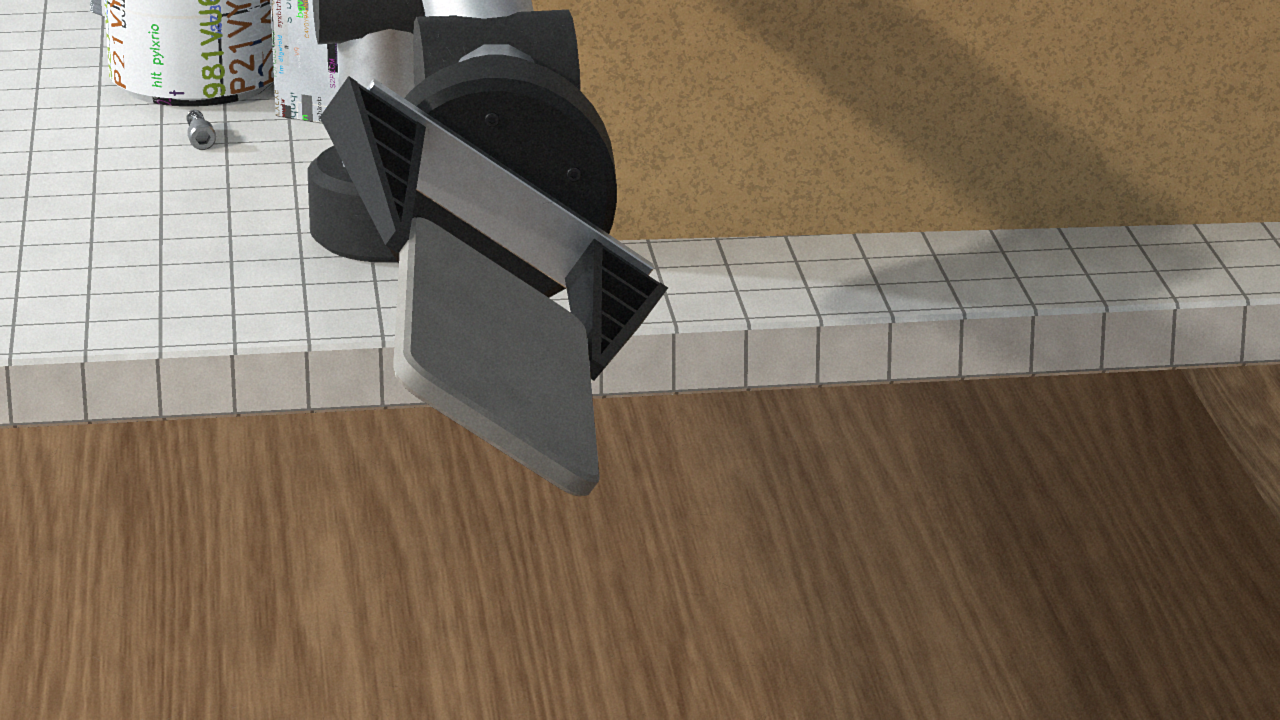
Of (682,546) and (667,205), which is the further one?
(682,546)

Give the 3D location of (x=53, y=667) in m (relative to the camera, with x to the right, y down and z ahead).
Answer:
(-0.411, 0.215, 2.573)

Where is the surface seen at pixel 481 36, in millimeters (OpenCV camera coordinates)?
(-59, -121, 1375)

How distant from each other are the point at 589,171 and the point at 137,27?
20.87 inches

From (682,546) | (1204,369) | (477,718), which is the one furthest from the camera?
(1204,369)

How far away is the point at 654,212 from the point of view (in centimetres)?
157.9

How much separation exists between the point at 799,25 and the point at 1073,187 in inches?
5.60

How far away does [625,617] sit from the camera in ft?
8.664

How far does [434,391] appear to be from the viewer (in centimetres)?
104.0

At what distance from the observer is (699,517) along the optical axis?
2.792 m

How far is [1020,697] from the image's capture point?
2.529 meters

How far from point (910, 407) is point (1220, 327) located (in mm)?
1460

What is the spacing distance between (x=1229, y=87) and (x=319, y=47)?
1.388 feet

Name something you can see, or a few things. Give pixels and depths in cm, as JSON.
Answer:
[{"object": "phone", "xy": [495, 357], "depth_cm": 109.1}]

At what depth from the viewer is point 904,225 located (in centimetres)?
158.9

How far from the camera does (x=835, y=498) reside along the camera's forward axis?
2.822 metres

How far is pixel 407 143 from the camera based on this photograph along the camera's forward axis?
48.00 inches

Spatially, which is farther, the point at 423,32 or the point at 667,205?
the point at 667,205
